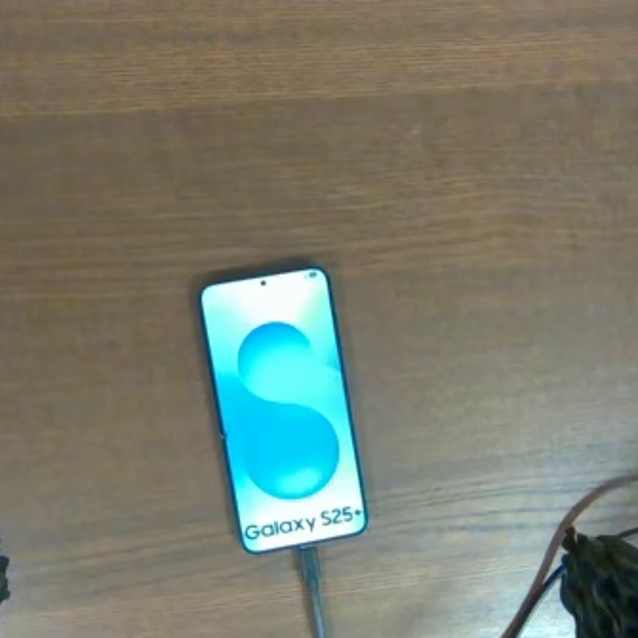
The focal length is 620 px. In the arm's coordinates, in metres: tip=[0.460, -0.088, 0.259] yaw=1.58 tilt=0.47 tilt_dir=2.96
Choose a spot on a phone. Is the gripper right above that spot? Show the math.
Phone: at (267, 313)
Going straight down, the gripper lands at: (249, 403)
Gap right in the picture ≈ 0.009 m
Gap up in the picture ≈ 0.052 m
Picture right, in the arm's axes = (cos(yaw), sin(yaw)) = (cos(1.58), sin(1.58)) = (-0.009, 1.000)
Picture up, in the arm's axes = (-sin(yaw), cos(yaw)) = (-1.000, -0.009)
Move = gap right × picture right + gap up × picture up = 0.009 × (-0.009, 1.000) + 0.052 × (-1.000, -0.009) = (-0.052, 0.009) m
Target = tip + move = (0.460, -0.088) + (-0.052, 0.009) = (0.408, -0.079) m
Length of the move = √((-0.052)² + 0.009²) = 0.053 m
Lined up (within 0.02 m)? 0.053 ≥ 0.02, so no
